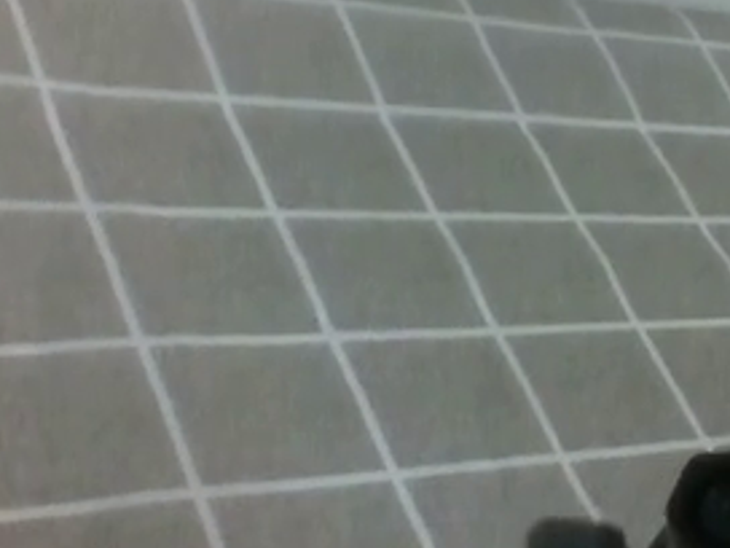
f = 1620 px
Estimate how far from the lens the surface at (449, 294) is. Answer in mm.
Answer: 408 mm
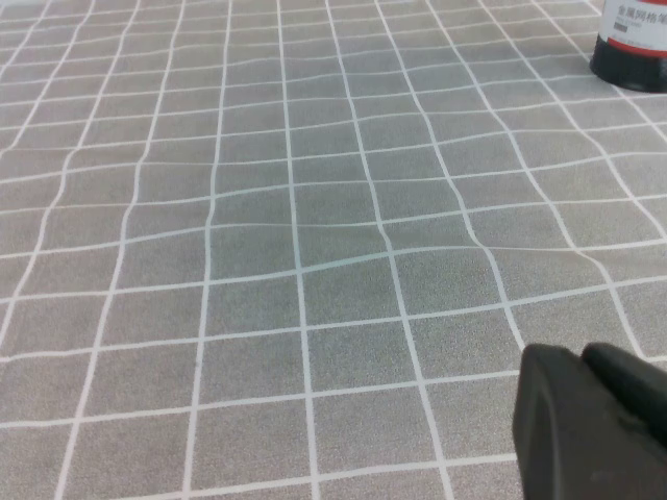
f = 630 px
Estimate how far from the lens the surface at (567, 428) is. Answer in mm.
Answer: 82 mm
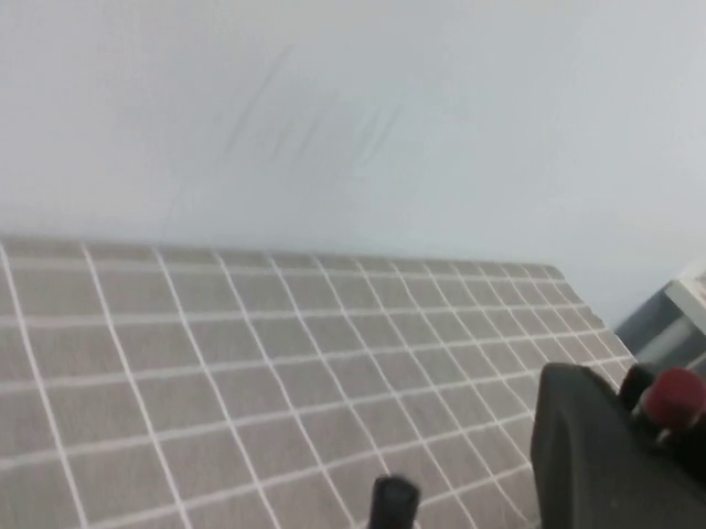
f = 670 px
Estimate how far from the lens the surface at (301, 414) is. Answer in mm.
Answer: 421 mm
